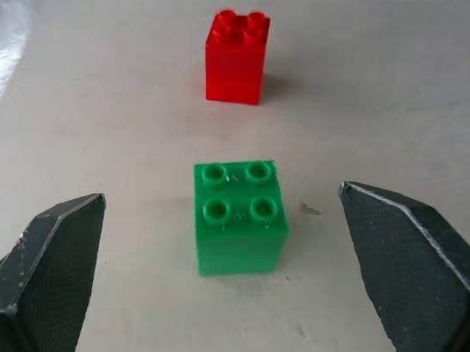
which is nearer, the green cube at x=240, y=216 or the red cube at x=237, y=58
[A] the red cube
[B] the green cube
[B] the green cube
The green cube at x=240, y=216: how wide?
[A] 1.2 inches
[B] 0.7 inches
[A] 1.2 inches
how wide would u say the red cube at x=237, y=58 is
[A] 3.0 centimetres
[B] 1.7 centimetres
[A] 3.0 centimetres
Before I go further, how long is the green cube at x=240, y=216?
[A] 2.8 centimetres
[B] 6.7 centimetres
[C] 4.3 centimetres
[C] 4.3 centimetres
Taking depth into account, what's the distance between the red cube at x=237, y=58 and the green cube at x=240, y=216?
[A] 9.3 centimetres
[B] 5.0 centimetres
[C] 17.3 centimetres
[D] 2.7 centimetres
[A] 9.3 centimetres
